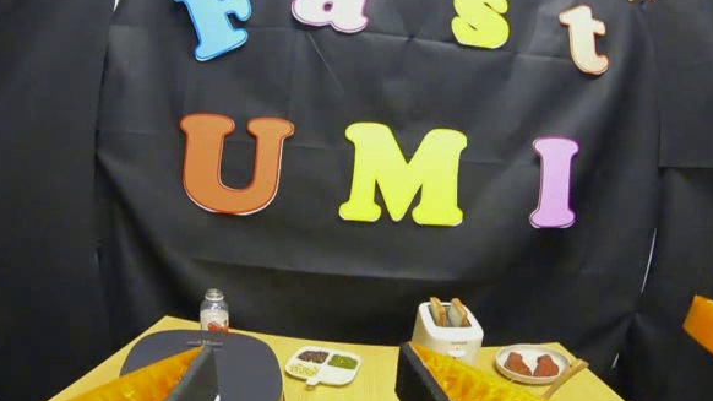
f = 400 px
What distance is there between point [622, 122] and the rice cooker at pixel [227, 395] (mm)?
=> It's about 1250 millimetres.
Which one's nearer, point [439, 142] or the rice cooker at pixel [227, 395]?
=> The rice cooker at pixel [227, 395] is nearer the lens.
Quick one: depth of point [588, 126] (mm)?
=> 992 millimetres, roughly.
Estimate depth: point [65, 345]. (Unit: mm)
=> Estimated at 784 millimetres.
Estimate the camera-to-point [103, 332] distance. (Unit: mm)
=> Approximately 933 millimetres.
